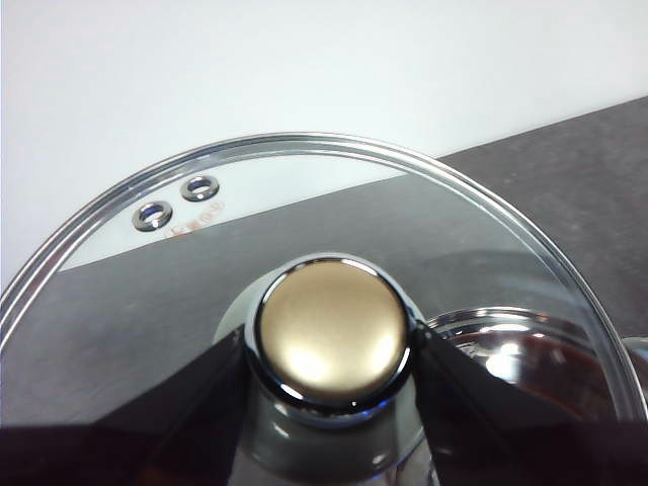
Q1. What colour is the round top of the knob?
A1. Gold

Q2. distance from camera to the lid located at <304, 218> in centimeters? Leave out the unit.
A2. 80.6

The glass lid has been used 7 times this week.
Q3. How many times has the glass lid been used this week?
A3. The glass lid has been used 7 times this week.

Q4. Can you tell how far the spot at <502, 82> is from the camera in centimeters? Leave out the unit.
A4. 83.0

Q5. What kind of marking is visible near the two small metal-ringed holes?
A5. Small reddish lettering

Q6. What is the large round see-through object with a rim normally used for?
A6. It is used to cover a pot or pan while cooking.

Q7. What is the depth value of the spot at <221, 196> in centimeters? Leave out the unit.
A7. 80.0

